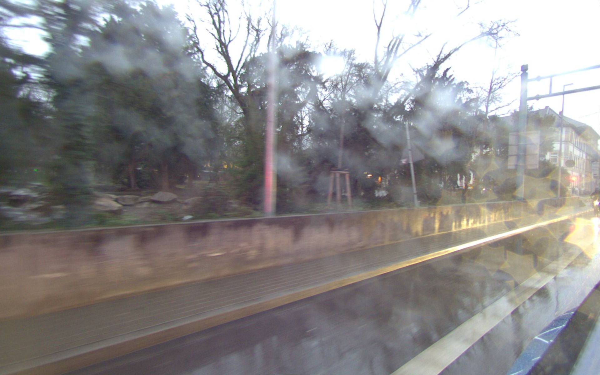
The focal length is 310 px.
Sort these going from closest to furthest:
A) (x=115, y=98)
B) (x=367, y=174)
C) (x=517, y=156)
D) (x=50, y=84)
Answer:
(x=50, y=84) < (x=115, y=98) < (x=367, y=174) < (x=517, y=156)

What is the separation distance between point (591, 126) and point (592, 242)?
8484cm

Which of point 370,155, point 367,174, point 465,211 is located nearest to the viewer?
point 465,211

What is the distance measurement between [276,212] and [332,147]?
610cm

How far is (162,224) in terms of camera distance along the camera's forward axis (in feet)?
20.0

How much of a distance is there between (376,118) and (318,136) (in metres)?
3.01

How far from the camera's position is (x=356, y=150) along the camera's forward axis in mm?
13245

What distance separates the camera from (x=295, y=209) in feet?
30.6

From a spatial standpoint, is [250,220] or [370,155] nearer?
[250,220]

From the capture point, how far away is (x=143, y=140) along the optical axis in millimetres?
18966

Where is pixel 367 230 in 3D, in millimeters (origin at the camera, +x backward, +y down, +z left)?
(-6593, 952, -1515)

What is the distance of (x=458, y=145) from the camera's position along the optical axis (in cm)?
2265

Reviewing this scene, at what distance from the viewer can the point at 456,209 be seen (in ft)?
31.6

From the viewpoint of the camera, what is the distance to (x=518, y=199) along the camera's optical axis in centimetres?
1643

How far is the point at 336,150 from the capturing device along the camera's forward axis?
1386 centimetres

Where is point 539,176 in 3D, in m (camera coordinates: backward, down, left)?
(-22.97, -0.57, -18.00)

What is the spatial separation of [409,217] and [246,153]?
5.45 meters

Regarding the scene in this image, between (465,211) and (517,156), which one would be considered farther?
(517,156)

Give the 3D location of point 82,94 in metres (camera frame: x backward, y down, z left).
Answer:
(-5.48, -1.53, 3.76)

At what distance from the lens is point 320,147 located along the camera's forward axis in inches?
534

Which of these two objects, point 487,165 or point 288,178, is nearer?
point 288,178

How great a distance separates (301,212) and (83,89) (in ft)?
19.5

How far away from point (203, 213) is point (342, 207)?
5549 mm
